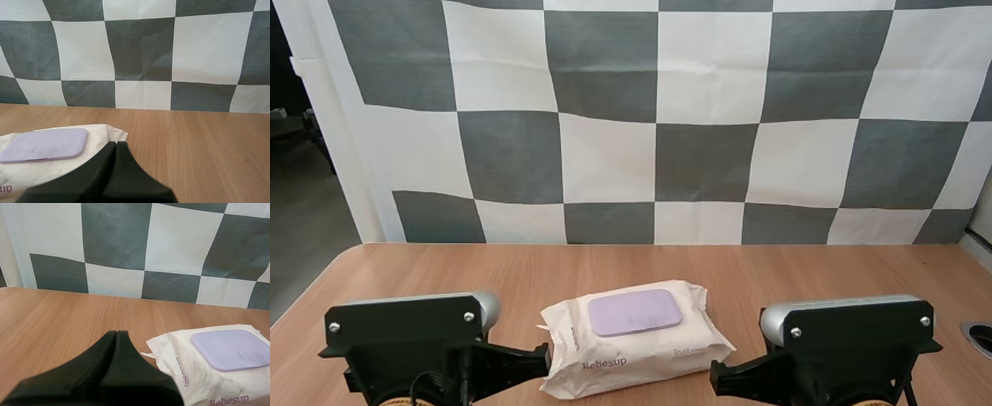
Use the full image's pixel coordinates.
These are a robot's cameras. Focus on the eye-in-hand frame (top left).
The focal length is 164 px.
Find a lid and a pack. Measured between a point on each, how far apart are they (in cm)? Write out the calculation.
Lid: pixel (44, 145), depth ~ 22.8 cm
Pack: pixel (63, 157), depth ~ 21.2 cm
Gap in the image plane ~ 3.7 cm
Depth gap = 22.8 - 21.2 = 1.6 cm
Total distance = sqrt(gap in the image plane**2 + depth gap**2) = sqrt(3.7**2 + 1.6**2) = 4.0 cm
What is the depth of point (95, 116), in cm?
44.0
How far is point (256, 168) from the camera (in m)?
0.278
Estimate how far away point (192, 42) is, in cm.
37.2
